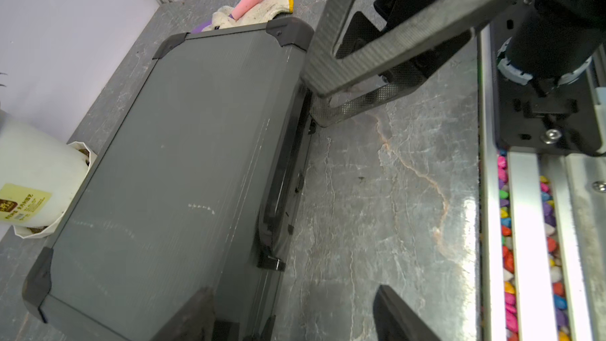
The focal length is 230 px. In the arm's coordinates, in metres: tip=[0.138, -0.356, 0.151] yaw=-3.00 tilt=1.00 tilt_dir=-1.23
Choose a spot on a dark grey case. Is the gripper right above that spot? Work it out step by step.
Dark grey case: at (180, 217)
Spot straight below the gripper: (334, 302)
Error right in the picture ≈ -0.099 m
Error up in the picture ≈ 0.055 m
Picture right, in the arm's axes = (cos(yaw), sin(yaw)) = (cos(-3.00), sin(-3.00)) = (-0.990, -0.141)
Picture up, in the arm's axes = (-sin(yaw), cos(yaw)) = (0.141, -0.990)
Move = error right · picture right + error up · picture up = -0.099 · (-0.990, -0.141) + 0.055 · (0.141, -0.990) = (0.106, -0.040) m
Target = tip + move = (0.138, -0.356) + (0.106, -0.040) = (0.244, -0.396) m
Distance to move = √(0.106² + (-0.040)²) = 0.113 m
Lined up (within 0.02 m)? 0.113 ≥ 0.02, so no
